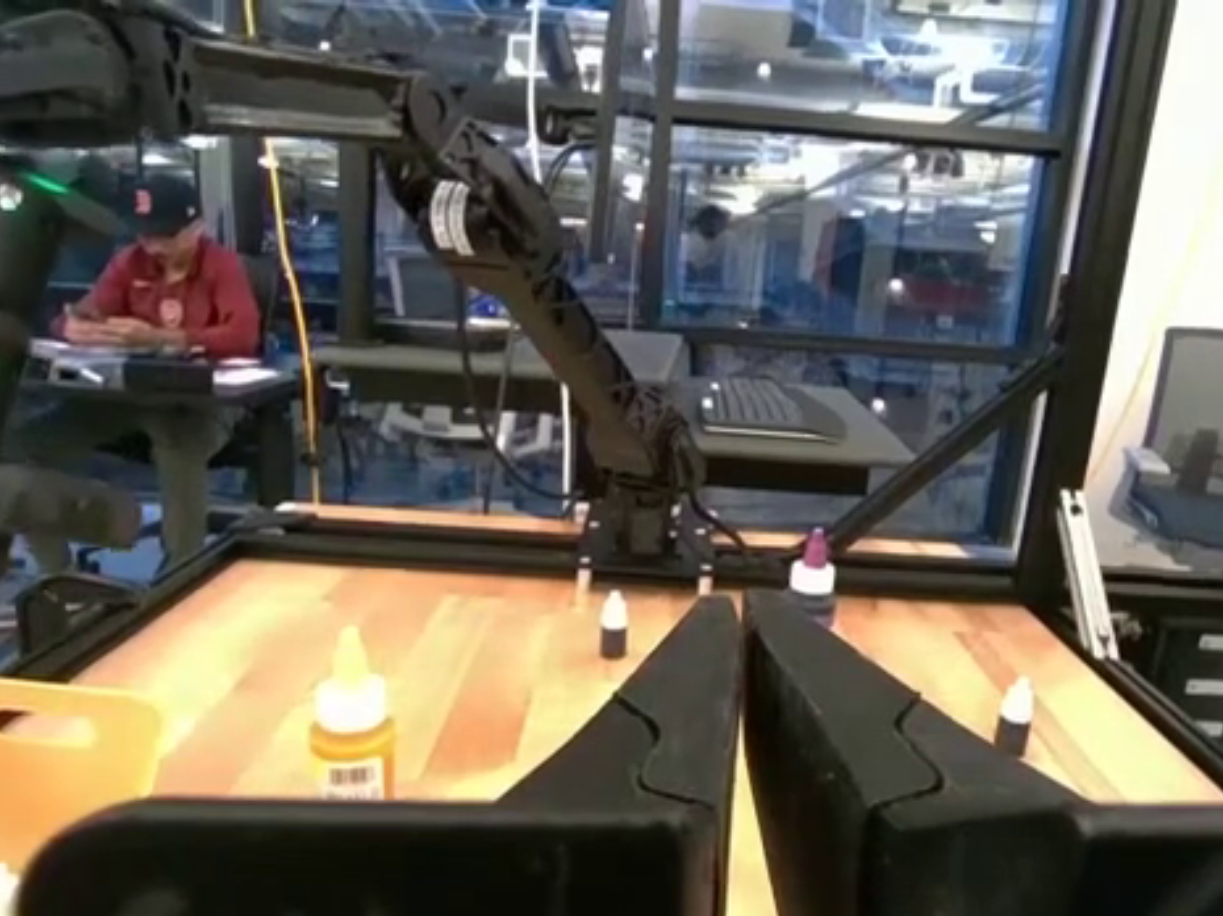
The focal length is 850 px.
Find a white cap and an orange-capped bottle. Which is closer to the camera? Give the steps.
White cap: pixel (614, 617), depth: about 63.5 cm
Orange-capped bottle: pixel (351, 740), depth: about 35.3 cm
Comparison: 35.3 < 63.5
Answer: orange-capped bottle
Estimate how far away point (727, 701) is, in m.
0.075
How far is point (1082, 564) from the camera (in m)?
0.719
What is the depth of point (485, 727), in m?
0.516
